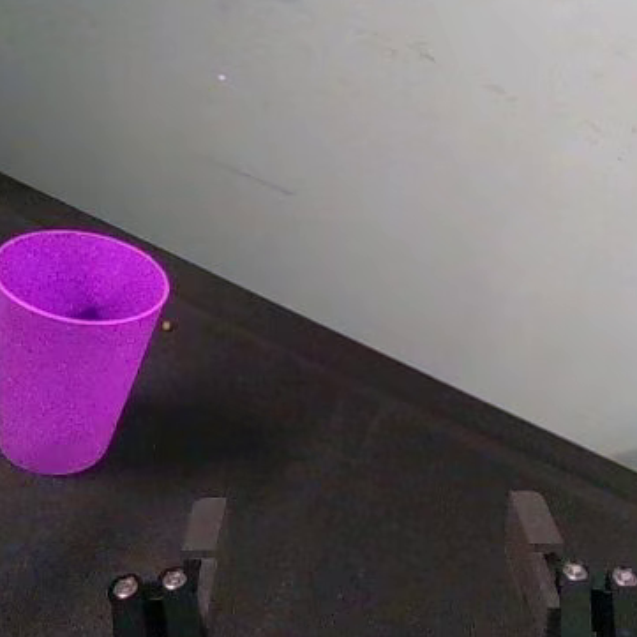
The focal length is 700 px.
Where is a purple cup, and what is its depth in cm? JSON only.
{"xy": [80, 297], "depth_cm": 29.2}
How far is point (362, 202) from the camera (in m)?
0.727
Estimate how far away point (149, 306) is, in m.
0.277
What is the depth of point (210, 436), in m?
0.324
